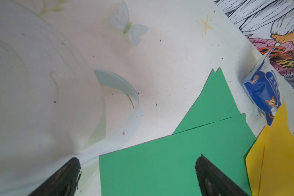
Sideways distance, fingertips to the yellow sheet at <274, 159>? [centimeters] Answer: 35.2 cm right
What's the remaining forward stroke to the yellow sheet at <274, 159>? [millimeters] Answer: 151 mm
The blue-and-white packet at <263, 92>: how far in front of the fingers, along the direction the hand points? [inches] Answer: 6.2 in
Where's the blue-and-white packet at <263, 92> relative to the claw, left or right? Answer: right
